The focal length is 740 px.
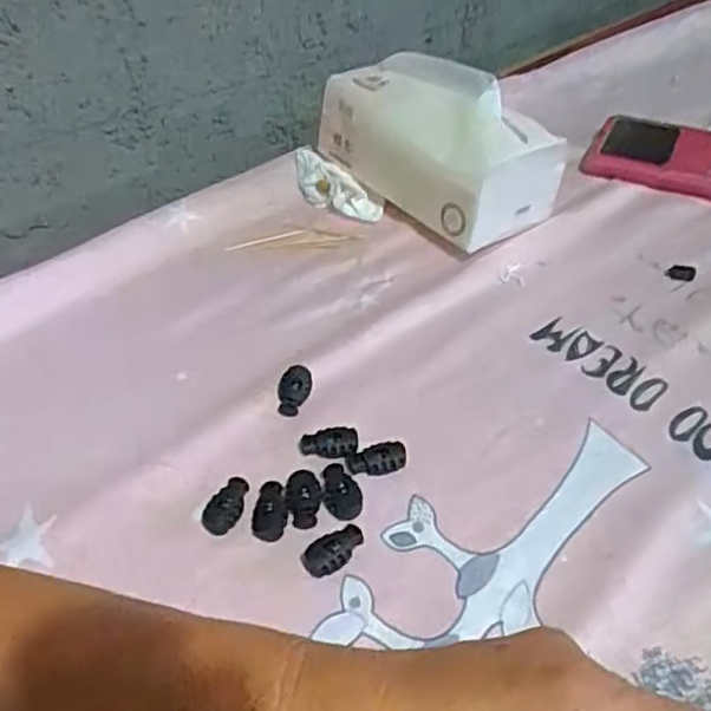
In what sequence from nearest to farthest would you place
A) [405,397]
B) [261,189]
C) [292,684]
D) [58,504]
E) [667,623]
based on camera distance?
[292,684] < [667,623] < [58,504] < [405,397] < [261,189]

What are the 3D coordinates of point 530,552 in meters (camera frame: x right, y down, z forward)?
(0.080, 0.090, 0.339)

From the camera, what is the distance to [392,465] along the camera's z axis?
0.371 metres

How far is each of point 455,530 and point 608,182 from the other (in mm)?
324

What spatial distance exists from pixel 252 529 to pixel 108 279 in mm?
212

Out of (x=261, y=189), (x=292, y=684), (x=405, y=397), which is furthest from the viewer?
(x=261, y=189)

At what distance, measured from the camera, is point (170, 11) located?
736mm

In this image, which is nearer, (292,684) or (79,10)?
(292,684)

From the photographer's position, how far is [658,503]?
1.164 feet

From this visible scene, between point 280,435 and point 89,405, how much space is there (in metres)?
0.114

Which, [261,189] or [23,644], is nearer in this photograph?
[23,644]

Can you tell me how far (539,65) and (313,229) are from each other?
32.1cm

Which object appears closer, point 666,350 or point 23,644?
point 23,644

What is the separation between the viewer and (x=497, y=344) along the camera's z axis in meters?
0.436

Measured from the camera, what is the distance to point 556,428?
1.283 ft

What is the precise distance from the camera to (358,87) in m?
0.512

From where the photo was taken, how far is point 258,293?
47.4 cm

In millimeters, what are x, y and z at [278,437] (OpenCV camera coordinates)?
(-41, 43, 390)

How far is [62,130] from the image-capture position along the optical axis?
29.26 inches

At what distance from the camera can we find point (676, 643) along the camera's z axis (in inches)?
12.05

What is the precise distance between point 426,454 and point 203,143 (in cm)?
58.0

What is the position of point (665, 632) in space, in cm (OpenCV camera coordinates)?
(13.0, 11.6, 31.0)

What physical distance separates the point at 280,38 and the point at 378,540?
0.645 m
